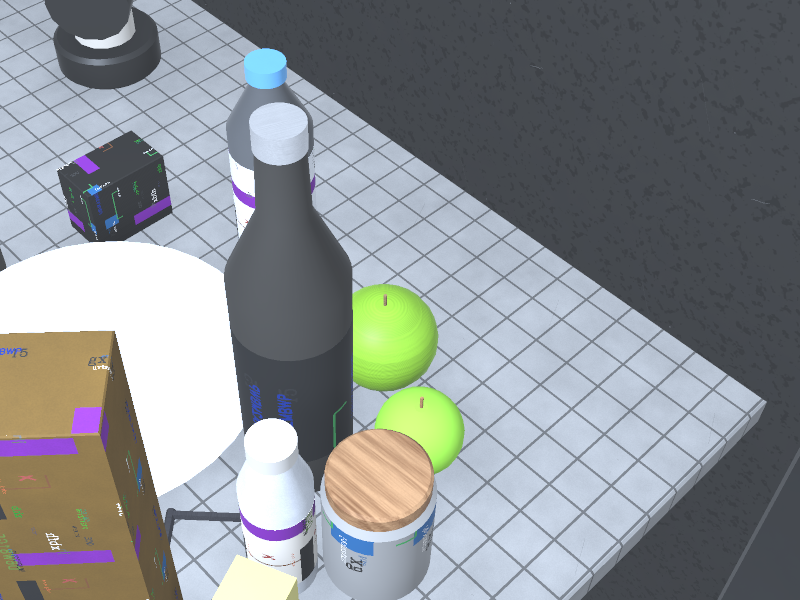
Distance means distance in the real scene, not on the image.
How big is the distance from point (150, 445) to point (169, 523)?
6.6 centimetres

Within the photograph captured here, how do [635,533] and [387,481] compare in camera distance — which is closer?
[387,481]

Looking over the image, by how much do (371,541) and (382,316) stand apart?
18.6cm

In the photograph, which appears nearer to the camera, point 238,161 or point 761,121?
point 238,161

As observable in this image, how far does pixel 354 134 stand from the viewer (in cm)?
102.2

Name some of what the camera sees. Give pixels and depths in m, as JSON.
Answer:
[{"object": "jar", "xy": [378, 514], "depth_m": 0.639}, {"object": "bottle", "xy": [291, 298], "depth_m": 0.621}]

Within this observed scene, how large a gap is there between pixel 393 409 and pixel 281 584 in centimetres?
14.7

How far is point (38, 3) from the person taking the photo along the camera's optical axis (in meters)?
1.145

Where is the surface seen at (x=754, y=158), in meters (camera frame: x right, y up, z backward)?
(0.289, 0.115, -0.898)

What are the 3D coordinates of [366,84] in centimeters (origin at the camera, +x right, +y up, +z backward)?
(-3.8, 24.4, -124.9)

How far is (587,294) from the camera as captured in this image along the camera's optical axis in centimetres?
89.9

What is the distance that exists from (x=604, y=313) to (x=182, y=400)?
33.9cm

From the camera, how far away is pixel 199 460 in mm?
766

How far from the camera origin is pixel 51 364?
480 millimetres

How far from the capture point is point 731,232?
95.9 cm

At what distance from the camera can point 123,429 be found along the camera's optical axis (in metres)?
0.509

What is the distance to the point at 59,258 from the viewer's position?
0.888 m

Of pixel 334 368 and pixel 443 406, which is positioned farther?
pixel 443 406
